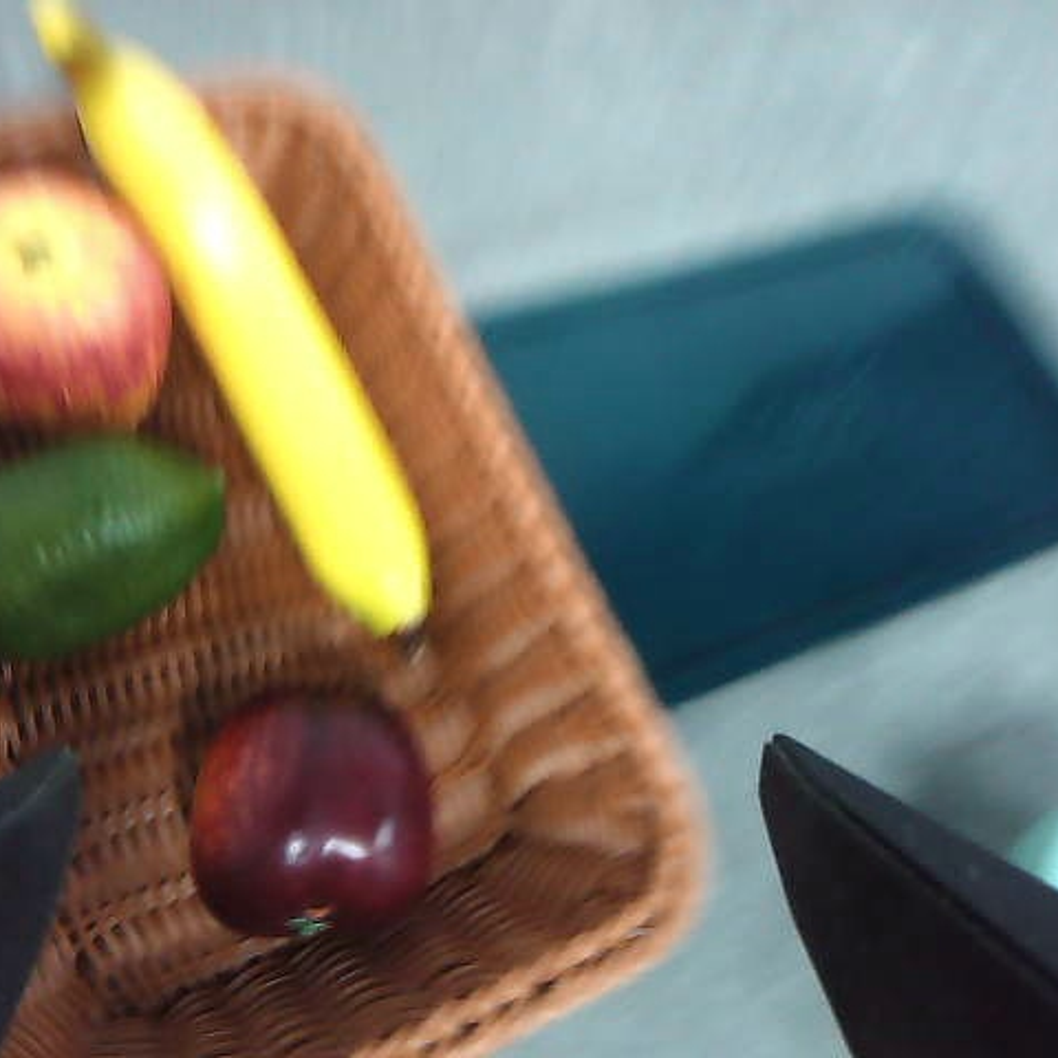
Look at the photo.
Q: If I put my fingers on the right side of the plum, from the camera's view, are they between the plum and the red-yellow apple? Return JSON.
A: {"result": "no"}
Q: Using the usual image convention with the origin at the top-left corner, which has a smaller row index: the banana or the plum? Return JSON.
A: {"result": "the banana"}
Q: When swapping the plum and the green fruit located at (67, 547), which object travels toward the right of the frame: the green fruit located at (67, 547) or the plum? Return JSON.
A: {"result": "the green fruit"}
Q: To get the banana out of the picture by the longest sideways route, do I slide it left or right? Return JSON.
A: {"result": "right"}
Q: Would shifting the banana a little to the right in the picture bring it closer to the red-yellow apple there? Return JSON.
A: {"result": "no"}
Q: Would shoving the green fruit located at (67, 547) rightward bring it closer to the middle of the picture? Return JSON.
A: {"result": "yes"}
